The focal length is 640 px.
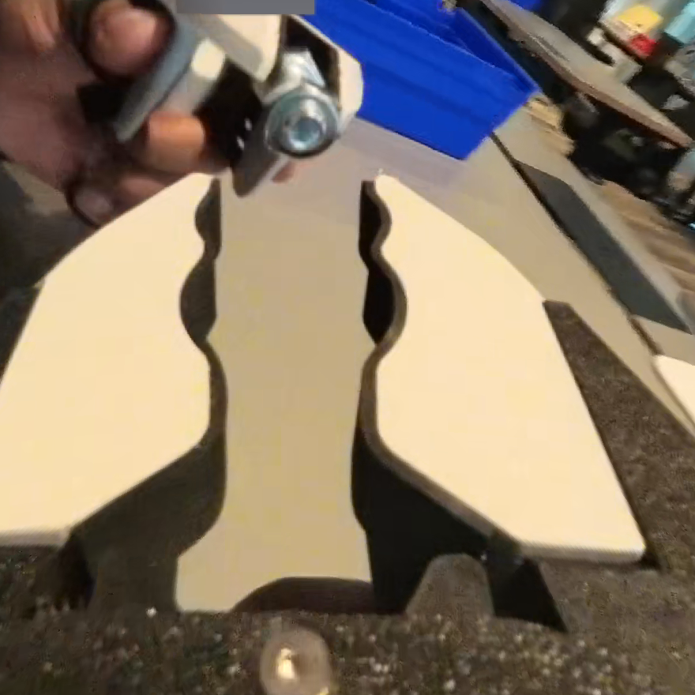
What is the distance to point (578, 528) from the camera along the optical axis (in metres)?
0.069

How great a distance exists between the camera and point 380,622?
0.057 meters

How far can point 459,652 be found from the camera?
56 millimetres

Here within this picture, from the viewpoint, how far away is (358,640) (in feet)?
0.184

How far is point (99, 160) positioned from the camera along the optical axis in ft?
0.743

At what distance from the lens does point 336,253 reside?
1.319 feet

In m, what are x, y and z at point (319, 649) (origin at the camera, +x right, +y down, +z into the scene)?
(-0.003, 0.023, 0.056)

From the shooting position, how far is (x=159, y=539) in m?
0.076

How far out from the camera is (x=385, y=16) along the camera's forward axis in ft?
1.630

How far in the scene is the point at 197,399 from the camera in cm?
7.7
